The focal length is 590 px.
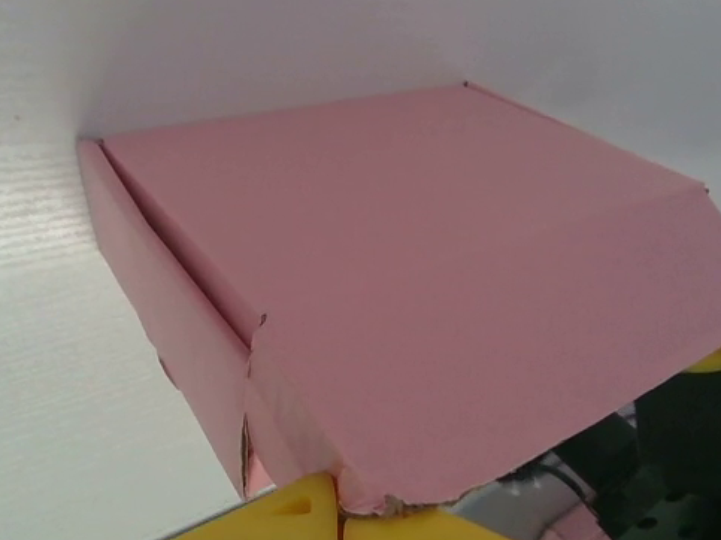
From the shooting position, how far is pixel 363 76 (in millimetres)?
204

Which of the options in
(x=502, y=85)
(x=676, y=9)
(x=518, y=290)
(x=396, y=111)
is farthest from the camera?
(x=676, y=9)

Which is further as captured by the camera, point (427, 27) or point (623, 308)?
point (427, 27)

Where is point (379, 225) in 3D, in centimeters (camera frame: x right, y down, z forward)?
(0.4, -1.0, 13.1)

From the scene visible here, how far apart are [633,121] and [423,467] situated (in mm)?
299

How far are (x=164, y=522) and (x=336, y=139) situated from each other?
216 mm

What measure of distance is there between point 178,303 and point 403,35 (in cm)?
13.1

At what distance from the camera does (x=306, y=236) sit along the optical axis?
0.124 m

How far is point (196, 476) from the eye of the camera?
0.898 ft

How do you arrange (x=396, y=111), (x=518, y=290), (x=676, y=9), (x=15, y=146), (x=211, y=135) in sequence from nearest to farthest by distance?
(x=518, y=290)
(x=15, y=146)
(x=211, y=135)
(x=396, y=111)
(x=676, y=9)

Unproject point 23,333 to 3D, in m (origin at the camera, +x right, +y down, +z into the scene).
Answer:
(-0.108, 0.020, 0.178)

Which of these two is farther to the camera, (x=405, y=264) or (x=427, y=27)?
(x=427, y=27)

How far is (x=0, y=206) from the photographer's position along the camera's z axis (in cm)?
15.4

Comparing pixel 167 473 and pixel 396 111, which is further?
pixel 167 473

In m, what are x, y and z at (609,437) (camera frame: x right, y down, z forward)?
(0.187, 0.127, 0.449)

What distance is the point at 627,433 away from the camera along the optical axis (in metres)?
0.444

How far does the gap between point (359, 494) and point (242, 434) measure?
4.4 cm

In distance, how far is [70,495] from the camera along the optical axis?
23.0 centimetres

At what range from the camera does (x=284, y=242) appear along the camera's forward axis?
0.121 metres

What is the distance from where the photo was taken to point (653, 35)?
0.961 feet

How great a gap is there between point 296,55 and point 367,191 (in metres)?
0.066

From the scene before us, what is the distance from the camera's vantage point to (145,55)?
6.15 inches

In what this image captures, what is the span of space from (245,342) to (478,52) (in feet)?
0.560
